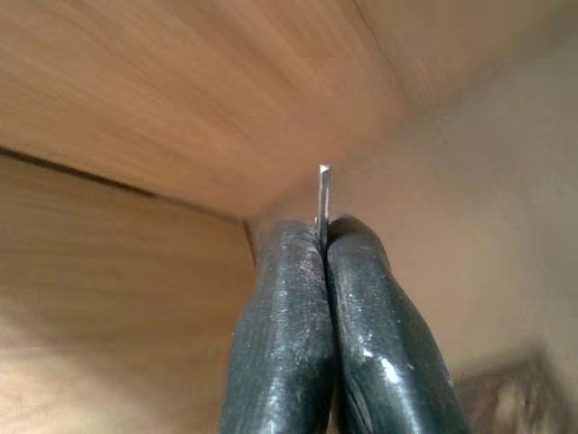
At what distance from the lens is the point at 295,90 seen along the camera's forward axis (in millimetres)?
616

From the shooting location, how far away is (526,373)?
0.597 metres

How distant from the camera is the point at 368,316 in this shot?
5.9 cm

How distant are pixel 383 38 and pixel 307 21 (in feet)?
0.480

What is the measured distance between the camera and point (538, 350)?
0.594 metres

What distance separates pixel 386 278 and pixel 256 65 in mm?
538

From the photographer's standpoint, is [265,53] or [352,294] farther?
[265,53]

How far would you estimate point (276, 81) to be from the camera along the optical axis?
584 mm

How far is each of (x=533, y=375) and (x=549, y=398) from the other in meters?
0.036

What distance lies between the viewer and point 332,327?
0.199ft

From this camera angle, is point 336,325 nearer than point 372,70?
Yes

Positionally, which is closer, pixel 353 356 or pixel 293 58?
pixel 353 356

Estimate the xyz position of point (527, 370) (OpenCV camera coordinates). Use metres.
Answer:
(0.388, 0.251, 0.596)

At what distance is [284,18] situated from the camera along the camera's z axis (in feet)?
1.599

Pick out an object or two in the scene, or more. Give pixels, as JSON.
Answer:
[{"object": "thin metal blade", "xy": [323, 194]}]

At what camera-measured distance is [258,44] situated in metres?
0.511

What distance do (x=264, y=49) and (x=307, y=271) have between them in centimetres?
52.2

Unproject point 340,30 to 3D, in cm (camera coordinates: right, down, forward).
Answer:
(7.0, -27.9, 53.7)
